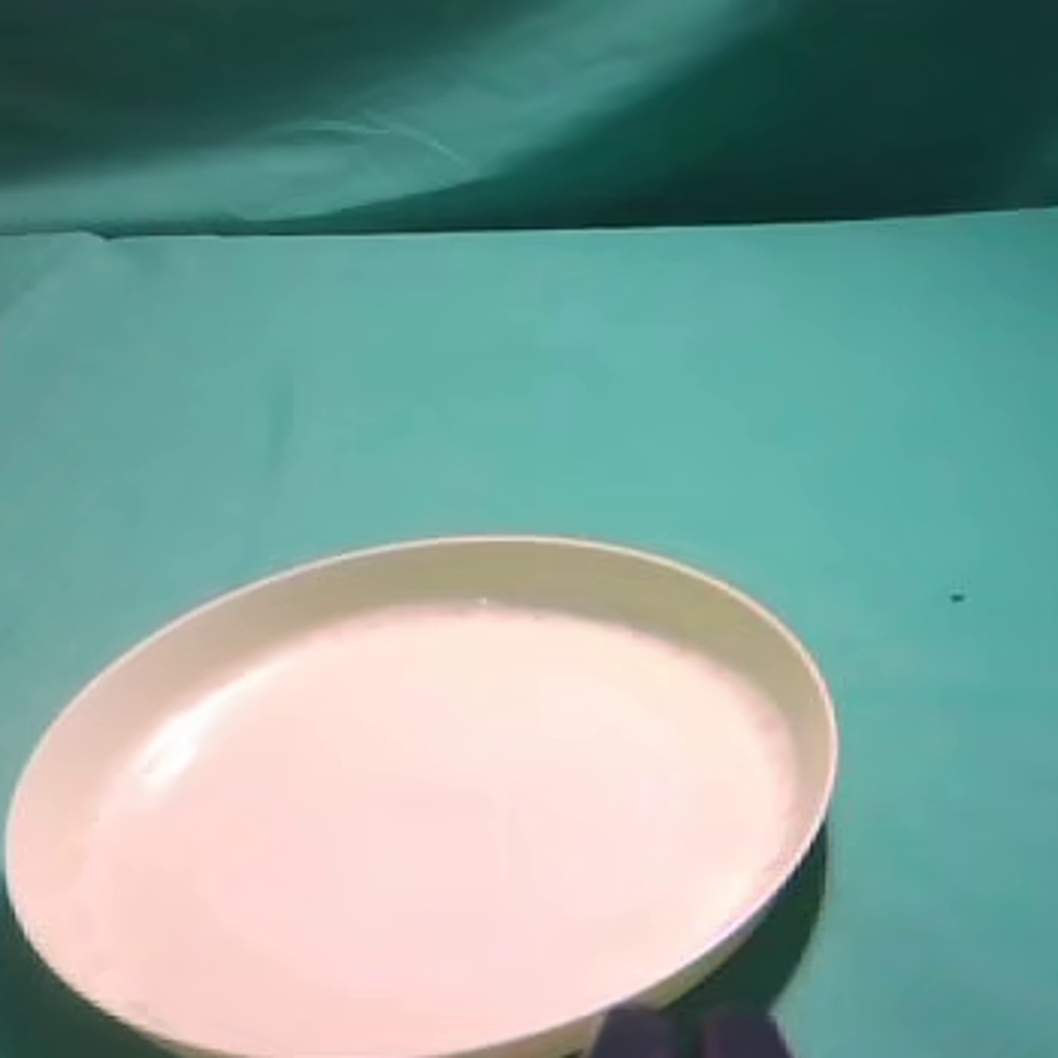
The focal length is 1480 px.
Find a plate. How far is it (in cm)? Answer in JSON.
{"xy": [424, 799], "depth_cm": 35.3}
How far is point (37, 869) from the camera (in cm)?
31.6
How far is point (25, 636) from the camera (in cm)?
42.1
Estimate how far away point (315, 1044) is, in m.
0.289
